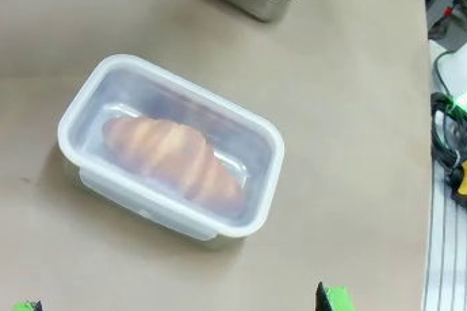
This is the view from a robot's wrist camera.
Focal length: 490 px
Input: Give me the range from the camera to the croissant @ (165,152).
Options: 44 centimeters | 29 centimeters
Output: 44 centimeters
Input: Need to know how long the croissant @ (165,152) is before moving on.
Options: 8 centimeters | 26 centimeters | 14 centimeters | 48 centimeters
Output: 14 centimeters
